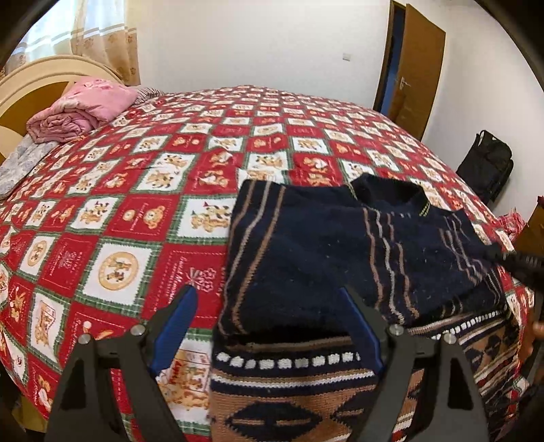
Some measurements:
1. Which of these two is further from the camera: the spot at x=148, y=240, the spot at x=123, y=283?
spot at x=148, y=240
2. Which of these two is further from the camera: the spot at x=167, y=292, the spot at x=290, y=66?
spot at x=290, y=66
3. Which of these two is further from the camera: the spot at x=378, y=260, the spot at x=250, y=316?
spot at x=378, y=260
